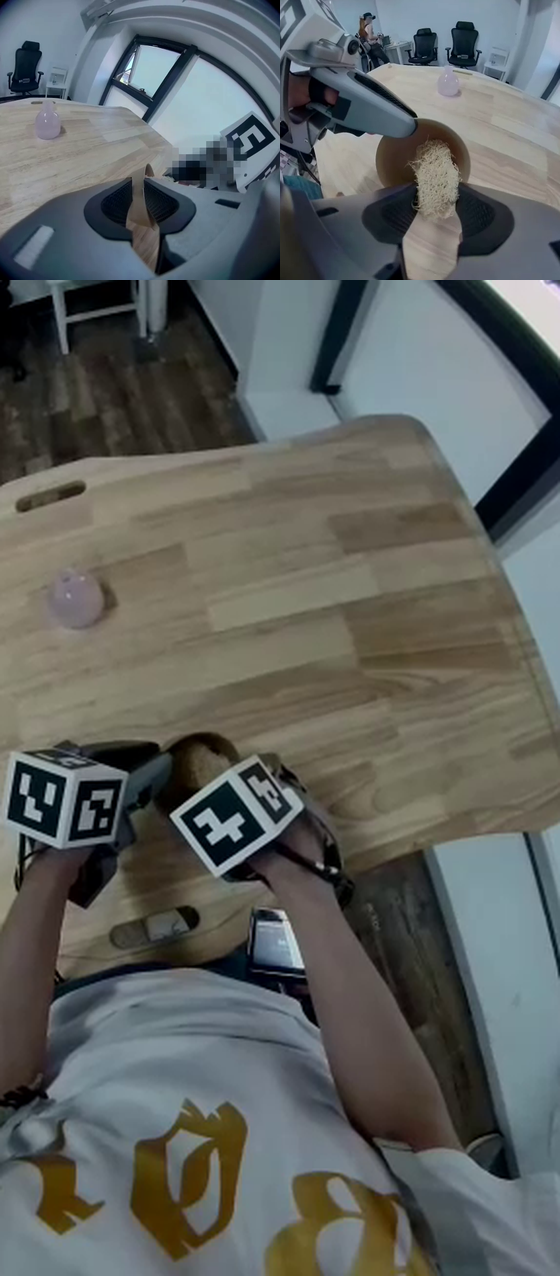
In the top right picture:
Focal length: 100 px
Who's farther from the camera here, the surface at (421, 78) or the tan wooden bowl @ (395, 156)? the surface at (421, 78)
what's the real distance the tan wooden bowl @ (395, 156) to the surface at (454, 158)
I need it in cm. 7.5 cm
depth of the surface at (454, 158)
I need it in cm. 11.0 cm
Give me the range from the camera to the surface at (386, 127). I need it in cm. 8.9 cm
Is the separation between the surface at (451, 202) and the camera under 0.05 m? no
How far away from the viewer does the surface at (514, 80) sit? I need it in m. 1.068 m
